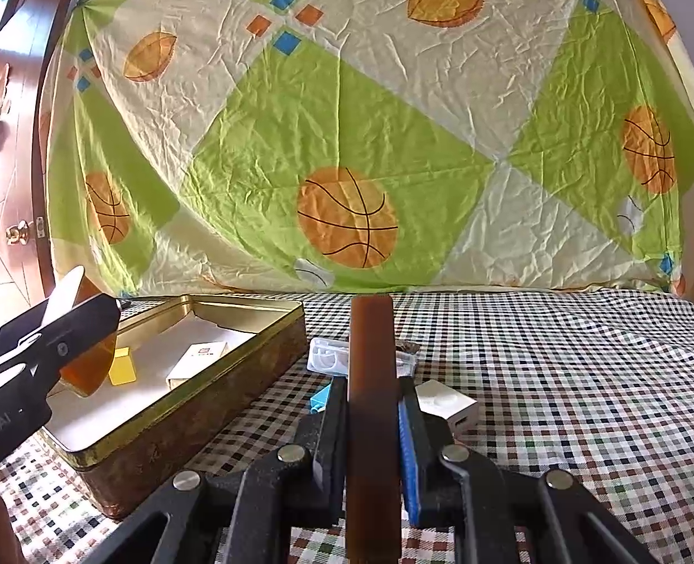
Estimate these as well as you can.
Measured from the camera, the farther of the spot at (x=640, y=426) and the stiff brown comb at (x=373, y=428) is the spot at (x=640, y=426).
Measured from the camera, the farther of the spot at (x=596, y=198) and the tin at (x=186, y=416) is the spot at (x=596, y=198).
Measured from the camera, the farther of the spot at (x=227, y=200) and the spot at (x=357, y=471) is the spot at (x=227, y=200).
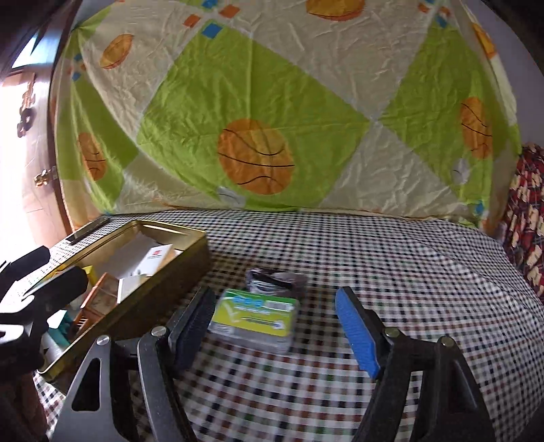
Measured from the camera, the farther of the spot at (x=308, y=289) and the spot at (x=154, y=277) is the spot at (x=308, y=289).
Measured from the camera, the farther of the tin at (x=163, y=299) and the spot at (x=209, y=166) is the spot at (x=209, y=166).
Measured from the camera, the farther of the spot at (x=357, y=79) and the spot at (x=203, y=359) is the spot at (x=357, y=79).
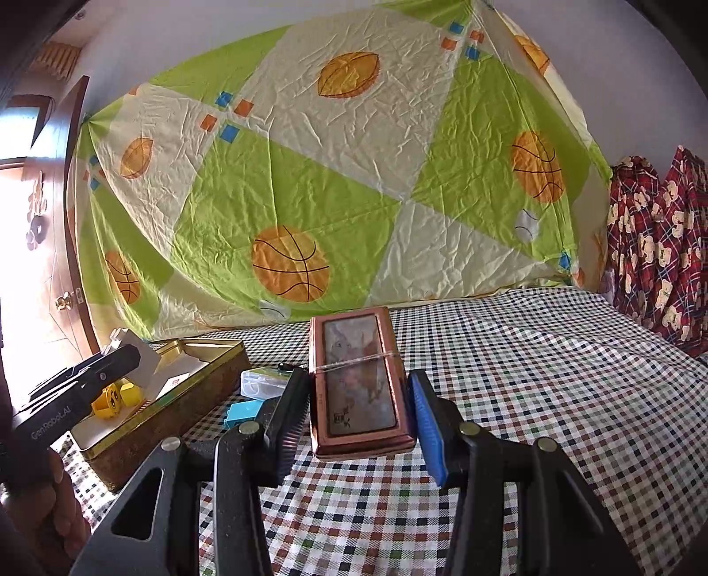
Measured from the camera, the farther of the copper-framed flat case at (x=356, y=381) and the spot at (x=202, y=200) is the spot at (x=202, y=200).
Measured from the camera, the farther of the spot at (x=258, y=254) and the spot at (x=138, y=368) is the spot at (x=258, y=254).
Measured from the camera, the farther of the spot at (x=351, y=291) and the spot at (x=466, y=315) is the spot at (x=351, y=291).
